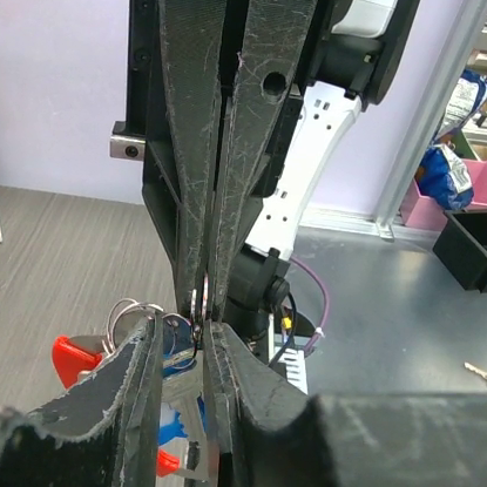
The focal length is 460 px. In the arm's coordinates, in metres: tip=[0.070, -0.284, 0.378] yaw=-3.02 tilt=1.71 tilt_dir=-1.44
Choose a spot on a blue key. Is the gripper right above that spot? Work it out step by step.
Blue key: pixel (178, 344)
Spot straight below the gripper: (182, 347)
Error right in the image ~ -0.002 m
Error up in the image ~ -0.003 m
Image right, in the arm's axes = (cos(yaw), sin(yaw)) = (cos(-3.02), sin(-3.02)) = (-0.993, -0.121)
Image up, in the arm's axes = (-sin(yaw), cos(yaw)) = (0.121, -0.993)
Move = error right * image right + error up * image up = -0.002 * (-0.993, -0.121) + (-0.003) * (0.121, -0.993) = (0.002, 0.003) m
Target = tip + move = (0.070, -0.284) + (0.002, 0.003) = (0.072, -0.281) m
Length of the move = sqrt(0.002**2 + 0.003**2) = 0.004 m
Lined up (within 0.02 m)? 0.004 < 0.02, so yes
